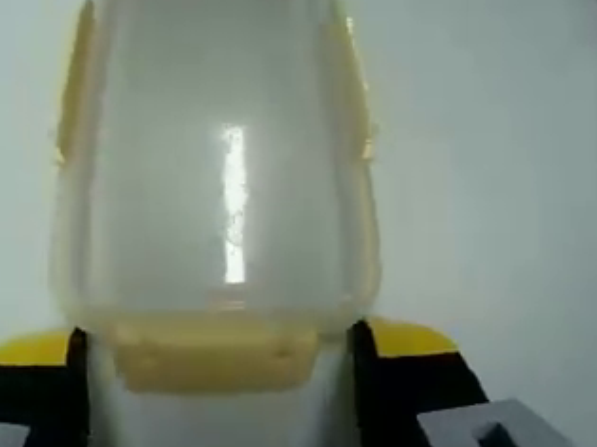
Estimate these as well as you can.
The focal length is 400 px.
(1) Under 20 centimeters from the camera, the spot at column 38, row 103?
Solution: yep
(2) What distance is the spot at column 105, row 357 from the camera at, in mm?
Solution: 116 millimeters
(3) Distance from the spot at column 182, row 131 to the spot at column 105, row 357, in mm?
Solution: 84 millimeters
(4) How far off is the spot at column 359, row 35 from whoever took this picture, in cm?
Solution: 16.4 centimeters
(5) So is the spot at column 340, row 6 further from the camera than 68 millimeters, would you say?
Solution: yep
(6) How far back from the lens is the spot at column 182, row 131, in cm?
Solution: 13.7 centimeters
